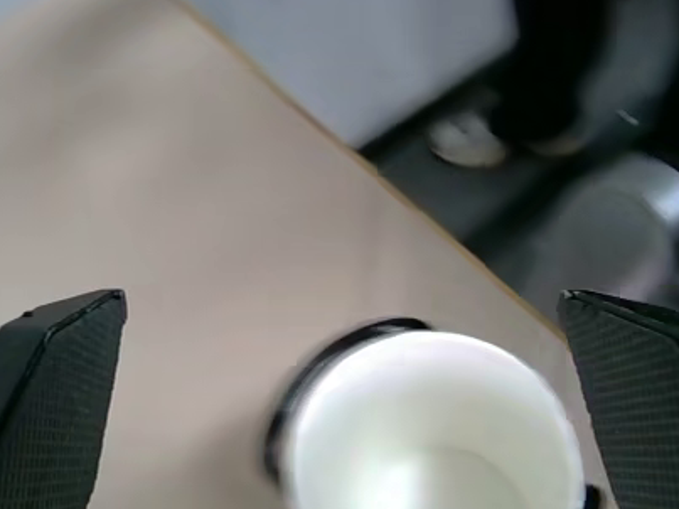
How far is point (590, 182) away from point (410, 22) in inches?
24.29

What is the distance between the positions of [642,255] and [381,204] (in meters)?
0.158

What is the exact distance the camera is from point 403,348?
20.3 centimetres

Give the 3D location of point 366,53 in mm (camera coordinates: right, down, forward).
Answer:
(36, -284, 949)

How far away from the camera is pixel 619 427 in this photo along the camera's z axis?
0.092 meters

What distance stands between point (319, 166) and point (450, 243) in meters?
0.090

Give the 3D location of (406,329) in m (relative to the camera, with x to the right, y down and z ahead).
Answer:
(0.020, 0.023, 0.207)

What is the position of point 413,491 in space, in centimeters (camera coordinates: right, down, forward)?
(2.3, 7.5, 21.3)

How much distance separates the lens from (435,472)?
0.214m

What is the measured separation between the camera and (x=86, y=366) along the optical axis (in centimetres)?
8.2

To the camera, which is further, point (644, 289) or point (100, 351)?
point (644, 289)

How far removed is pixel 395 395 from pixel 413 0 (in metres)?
0.839

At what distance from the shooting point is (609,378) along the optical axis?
9.5 centimetres

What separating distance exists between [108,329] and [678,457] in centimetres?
7.3

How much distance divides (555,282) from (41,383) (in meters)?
0.411

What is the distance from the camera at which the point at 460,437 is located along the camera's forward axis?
8.39 inches

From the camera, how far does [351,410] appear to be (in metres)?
0.206

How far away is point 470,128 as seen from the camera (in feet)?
4.213

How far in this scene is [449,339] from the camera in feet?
0.657
